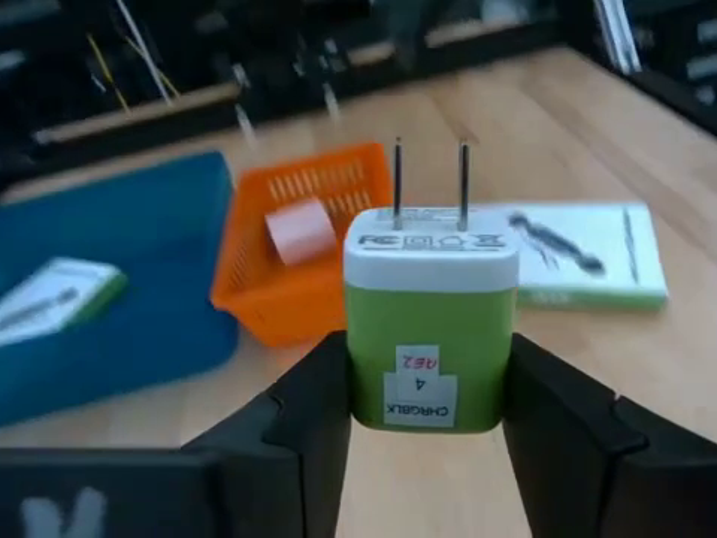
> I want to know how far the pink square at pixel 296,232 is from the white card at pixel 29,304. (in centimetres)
The distance is about 21 cm.
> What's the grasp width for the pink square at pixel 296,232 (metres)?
Looks like 0.05 m.
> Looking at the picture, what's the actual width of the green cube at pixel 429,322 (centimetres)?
Around 3 cm across.
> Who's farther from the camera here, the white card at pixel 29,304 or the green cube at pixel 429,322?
Farther: the white card
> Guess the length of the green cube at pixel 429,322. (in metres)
0.04 m.
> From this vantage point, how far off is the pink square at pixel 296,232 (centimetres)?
About 35 cm.
